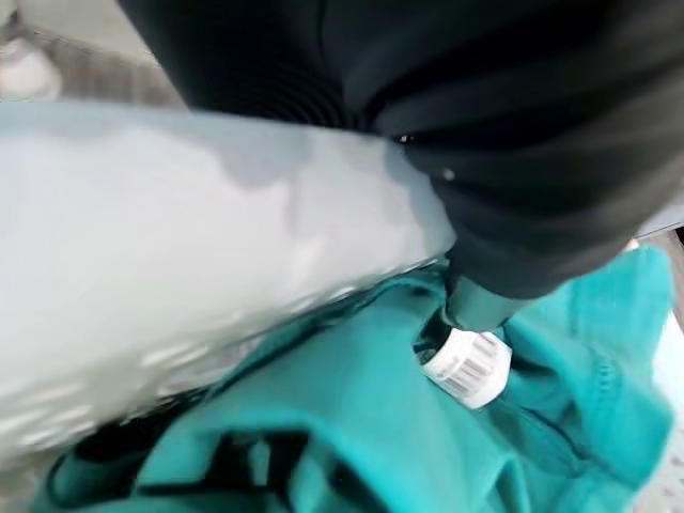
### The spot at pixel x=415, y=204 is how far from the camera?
The z-distance from the camera to the spot at pixel x=415, y=204 is 7.5 cm.

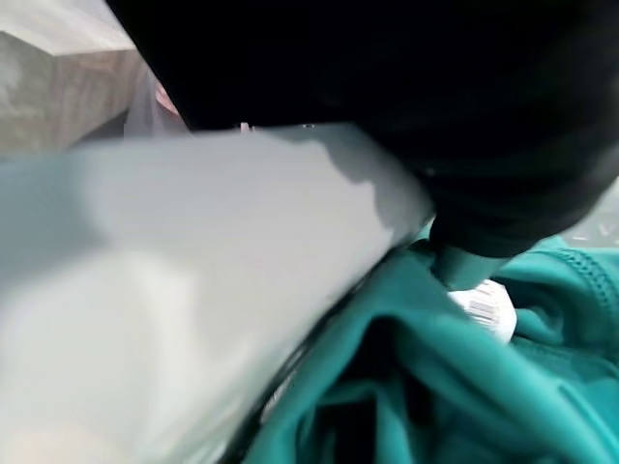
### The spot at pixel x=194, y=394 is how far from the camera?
The z-distance from the camera to the spot at pixel x=194, y=394 is 4.8 cm.

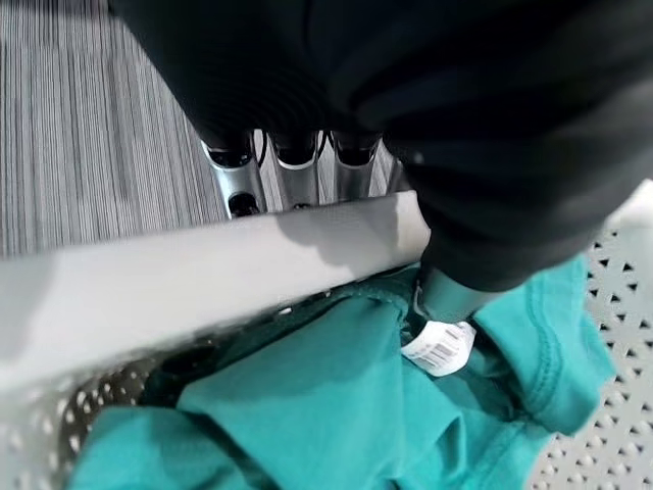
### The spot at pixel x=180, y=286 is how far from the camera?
The z-distance from the camera to the spot at pixel x=180, y=286 is 7.5 cm.

